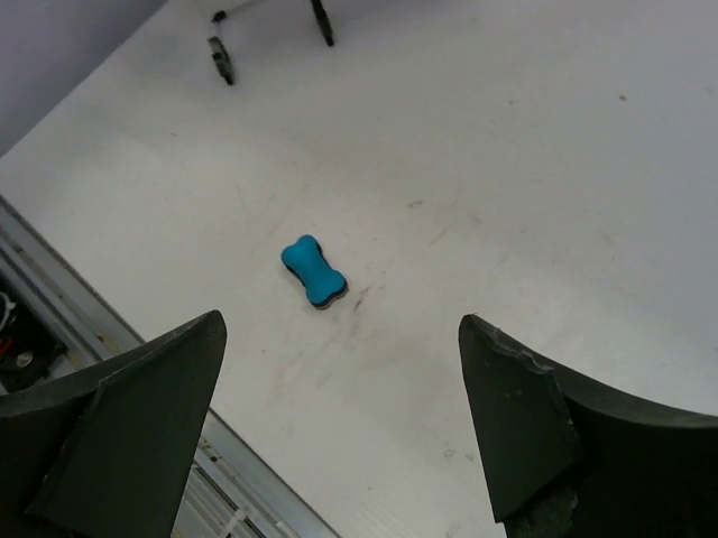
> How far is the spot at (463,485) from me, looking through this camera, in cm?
About 33.0 cm
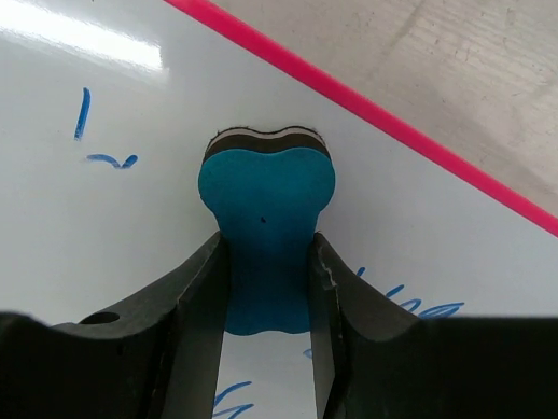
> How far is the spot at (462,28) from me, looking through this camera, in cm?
About 17.2 cm
